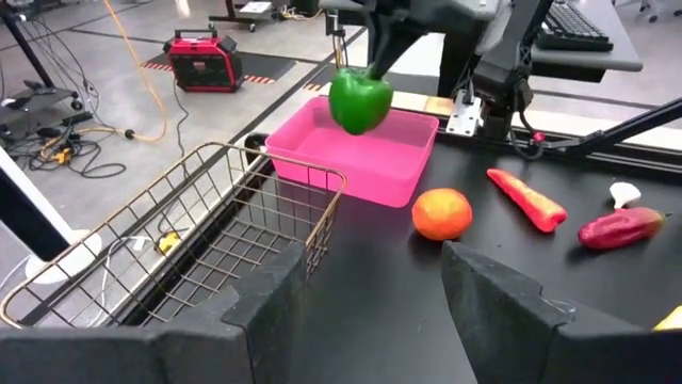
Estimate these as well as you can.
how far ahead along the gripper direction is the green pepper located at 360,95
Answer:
Still 32.2 centimeters.
